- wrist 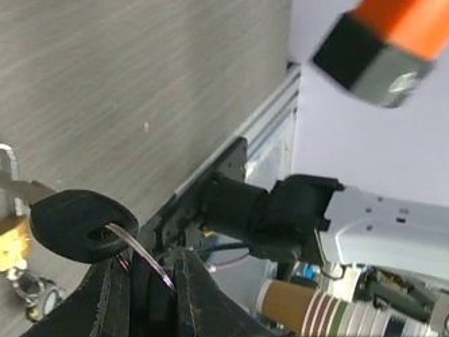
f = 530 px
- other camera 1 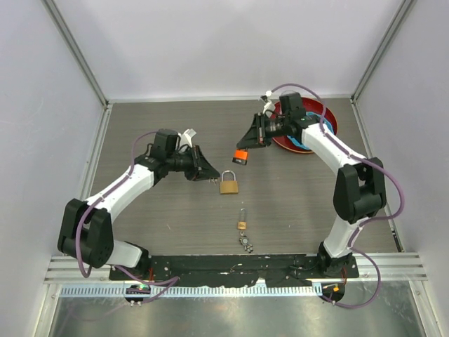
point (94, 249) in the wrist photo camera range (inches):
5.3
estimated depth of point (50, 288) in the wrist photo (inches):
13.7
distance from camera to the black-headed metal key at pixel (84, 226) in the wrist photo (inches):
5.4
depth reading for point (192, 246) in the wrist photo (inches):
22.8
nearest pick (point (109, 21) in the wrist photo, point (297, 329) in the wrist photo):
point (109, 21) in the wrist photo
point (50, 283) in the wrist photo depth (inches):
13.9
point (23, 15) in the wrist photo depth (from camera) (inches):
11.5
